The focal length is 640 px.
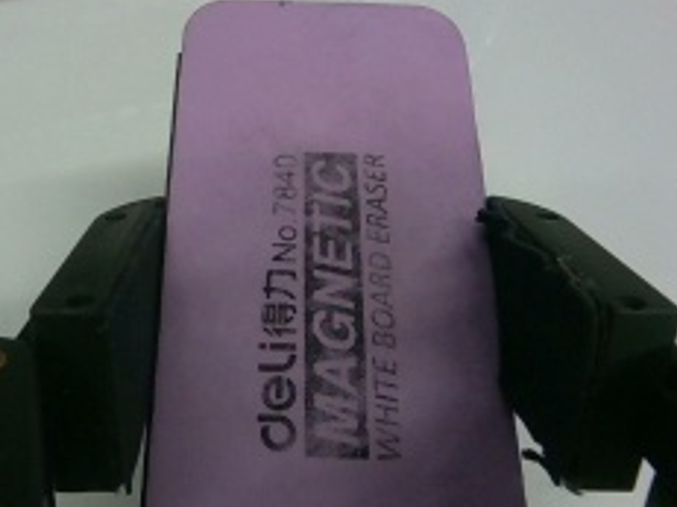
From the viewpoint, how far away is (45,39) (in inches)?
8.10

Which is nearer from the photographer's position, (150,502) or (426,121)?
(150,502)

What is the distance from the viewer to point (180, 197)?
0.289ft

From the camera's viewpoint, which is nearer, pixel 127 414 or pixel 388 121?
pixel 127 414

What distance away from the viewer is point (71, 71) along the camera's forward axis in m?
0.201

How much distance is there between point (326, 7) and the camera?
0.103m

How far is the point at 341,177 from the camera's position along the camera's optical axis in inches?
3.64

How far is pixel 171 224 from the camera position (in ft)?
0.284

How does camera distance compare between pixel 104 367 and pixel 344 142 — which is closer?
pixel 104 367

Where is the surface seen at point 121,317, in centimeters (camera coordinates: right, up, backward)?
(-2.4, -0.7, -7.0)

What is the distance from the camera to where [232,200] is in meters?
0.089

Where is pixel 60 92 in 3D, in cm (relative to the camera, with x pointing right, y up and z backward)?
(-9.1, 5.2, -19.6)

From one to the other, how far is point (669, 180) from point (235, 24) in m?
0.165

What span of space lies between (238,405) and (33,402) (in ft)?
0.090

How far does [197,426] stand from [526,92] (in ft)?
0.599

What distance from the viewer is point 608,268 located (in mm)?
79

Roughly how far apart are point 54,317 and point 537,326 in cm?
5.6

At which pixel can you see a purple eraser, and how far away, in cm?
[323,300], 8.5 cm
